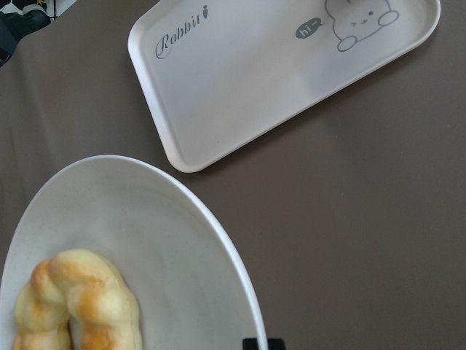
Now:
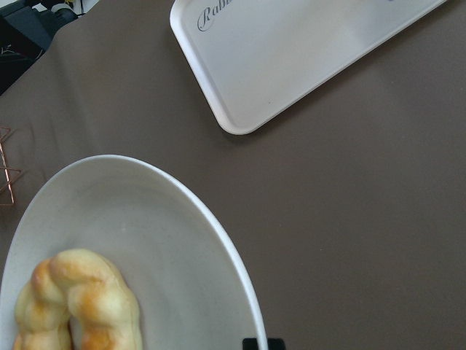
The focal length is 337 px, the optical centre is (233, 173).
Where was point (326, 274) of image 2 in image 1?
hidden
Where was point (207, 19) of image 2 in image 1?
[165, 46]
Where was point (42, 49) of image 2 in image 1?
[9, 54]
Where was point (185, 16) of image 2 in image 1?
[144, 40]
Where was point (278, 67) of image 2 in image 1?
[229, 107]
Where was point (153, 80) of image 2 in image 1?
[110, 104]
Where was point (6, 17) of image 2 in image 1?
out of view
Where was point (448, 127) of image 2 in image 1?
[385, 190]
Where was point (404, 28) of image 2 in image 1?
[352, 82]
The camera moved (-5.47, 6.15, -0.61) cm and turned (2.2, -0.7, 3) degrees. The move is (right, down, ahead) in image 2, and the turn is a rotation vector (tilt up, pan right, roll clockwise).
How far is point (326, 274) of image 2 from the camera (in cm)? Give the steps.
Match in image 1: hidden, so can't triangulate
Depth: about 34.0 cm
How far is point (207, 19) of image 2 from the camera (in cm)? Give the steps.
Match in image 1: (165, 46)
Lens distortion: small
With the camera's turn undone = (165, 46) rotated by (-2.2, 0.7, -3) degrees = (164, 64)
Shift in y = 64 - 19 = 45 px
Pixels from centre = 64 - 173 = -109 px
Depth = (focal length * move down - pixels from centre * move ahead) / shift = (337 * 6.15 - (-109) * (-0.61)) / 45 = (2072.55 - 66.49) / 45 = 2006.06 / 45 = 44.6 cm
